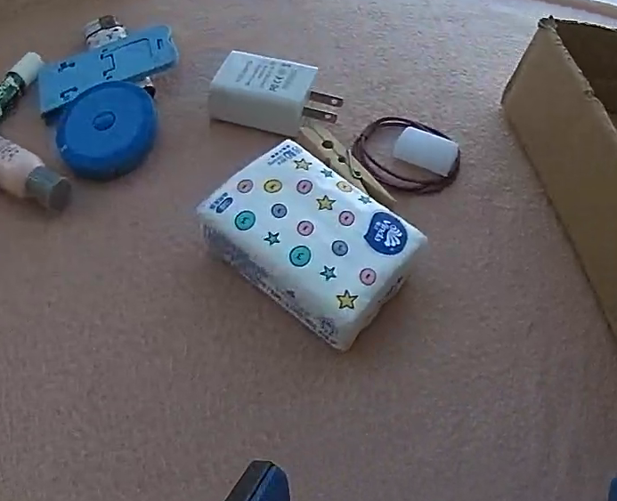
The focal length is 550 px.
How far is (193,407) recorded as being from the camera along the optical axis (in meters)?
0.191

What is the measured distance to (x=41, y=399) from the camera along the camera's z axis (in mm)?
186

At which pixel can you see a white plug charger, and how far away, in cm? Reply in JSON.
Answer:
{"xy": [264, 92], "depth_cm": 25.3}

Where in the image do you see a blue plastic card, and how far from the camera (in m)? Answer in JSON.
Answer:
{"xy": [104, 70], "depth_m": 0.267}

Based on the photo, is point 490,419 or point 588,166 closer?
point 490,419

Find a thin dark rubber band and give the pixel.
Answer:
(415, 188)

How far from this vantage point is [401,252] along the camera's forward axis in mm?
204

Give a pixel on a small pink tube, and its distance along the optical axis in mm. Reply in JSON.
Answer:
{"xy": [11, 166], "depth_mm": 223}

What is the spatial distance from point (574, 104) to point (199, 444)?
21.8 centimetres

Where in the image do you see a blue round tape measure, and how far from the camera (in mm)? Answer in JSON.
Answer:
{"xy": [106, 131], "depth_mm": 240}

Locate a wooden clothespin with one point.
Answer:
(349, 166)

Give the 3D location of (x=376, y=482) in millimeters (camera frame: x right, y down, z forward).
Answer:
(22, 82, 181)

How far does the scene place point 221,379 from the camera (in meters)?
0.198

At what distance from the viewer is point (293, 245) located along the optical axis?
0.654ft

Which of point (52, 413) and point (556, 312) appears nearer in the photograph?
point (52, 413)

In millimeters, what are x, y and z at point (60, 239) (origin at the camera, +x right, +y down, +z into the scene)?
(-110, -8, 225)

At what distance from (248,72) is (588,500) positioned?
246 mm

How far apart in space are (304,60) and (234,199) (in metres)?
0.135

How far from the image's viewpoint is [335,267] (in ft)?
0.642

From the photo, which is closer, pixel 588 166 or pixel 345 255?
pixel 345 255

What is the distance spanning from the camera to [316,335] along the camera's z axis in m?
0.211

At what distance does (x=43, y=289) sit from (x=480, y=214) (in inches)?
7.96

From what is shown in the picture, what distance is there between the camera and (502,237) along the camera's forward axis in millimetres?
249
